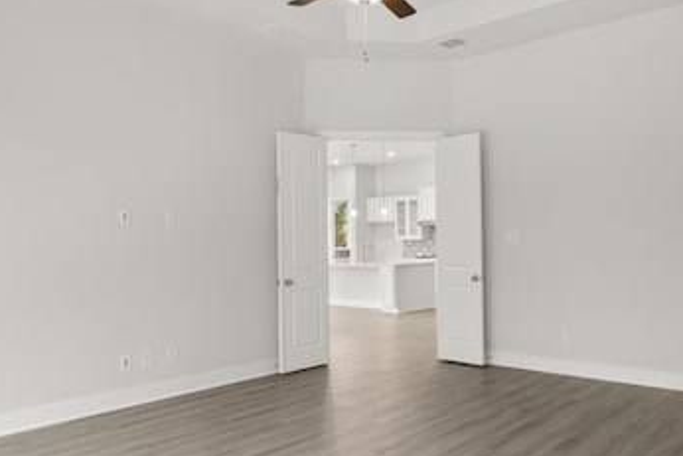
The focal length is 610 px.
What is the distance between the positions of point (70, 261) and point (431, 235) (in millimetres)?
9926

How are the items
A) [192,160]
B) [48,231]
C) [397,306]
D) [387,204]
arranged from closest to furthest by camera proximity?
[48,231] → [192,160] → [397,306] → [387,204]

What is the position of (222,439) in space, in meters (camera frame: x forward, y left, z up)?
(4.33, 0.78, -1.44)

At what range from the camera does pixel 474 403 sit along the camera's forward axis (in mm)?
4875

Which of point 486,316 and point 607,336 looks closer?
point 607,336

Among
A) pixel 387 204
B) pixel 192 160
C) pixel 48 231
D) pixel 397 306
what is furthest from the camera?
pixel 387 204

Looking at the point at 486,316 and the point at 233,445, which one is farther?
the point at 486,316

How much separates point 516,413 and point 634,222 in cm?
210

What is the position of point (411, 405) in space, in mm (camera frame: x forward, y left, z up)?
(4903, -587, -1434)

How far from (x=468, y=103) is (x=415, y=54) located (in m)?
0.79

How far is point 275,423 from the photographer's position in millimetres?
4629

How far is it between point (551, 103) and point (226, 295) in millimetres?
3695

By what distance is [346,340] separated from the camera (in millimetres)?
8261

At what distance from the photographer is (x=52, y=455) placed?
4.23m

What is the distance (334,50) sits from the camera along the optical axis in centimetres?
635

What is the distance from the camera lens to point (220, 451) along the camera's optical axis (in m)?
4.10

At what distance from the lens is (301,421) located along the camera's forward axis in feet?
15.2

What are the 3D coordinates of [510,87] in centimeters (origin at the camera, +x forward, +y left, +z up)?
(622, -179, 148)

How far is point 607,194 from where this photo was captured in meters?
5.43

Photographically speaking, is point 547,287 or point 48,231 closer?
point 48,231

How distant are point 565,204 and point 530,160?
24.2 inches

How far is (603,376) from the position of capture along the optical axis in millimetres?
5417

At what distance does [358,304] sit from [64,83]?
7.89 meters
